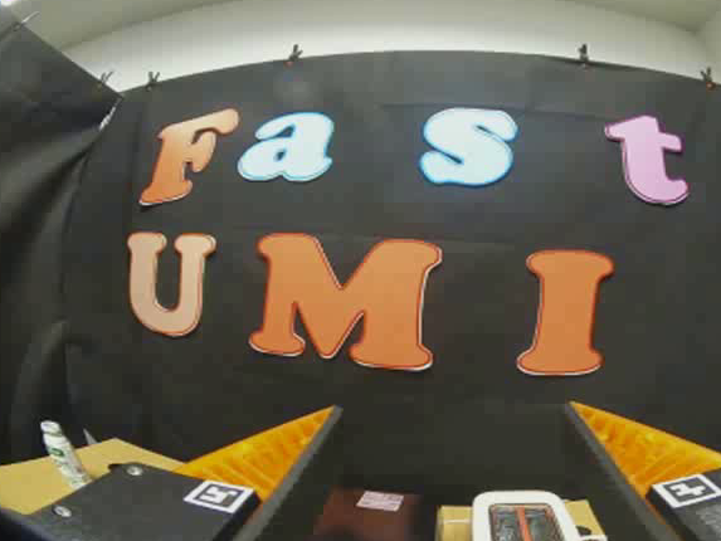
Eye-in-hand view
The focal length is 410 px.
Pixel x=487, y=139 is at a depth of 30.6 inches.
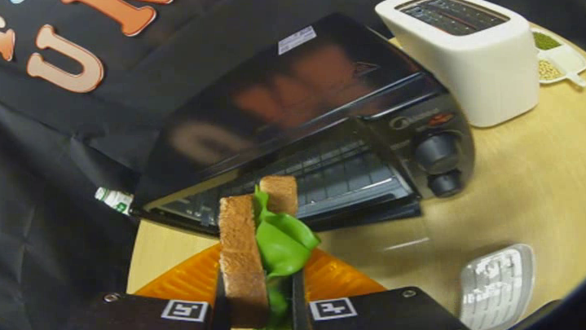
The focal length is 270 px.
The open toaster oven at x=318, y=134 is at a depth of 6.5 inches.
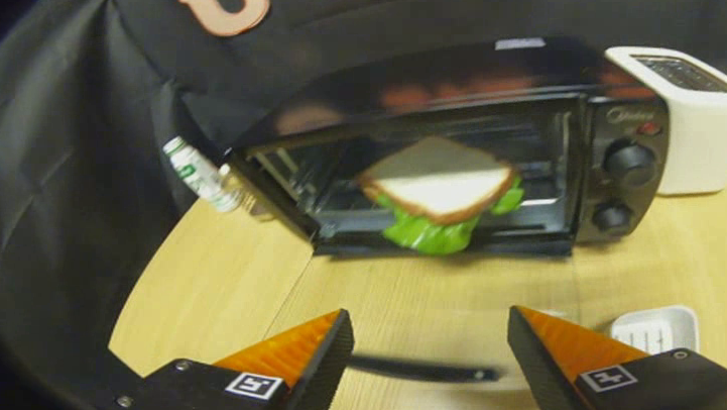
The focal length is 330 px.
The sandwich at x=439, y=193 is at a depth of 10.8 inches.
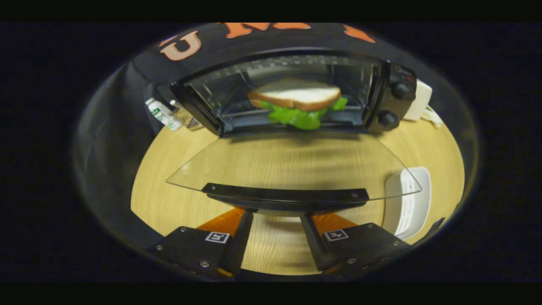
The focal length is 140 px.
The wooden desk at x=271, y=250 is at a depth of 6.7 inches.
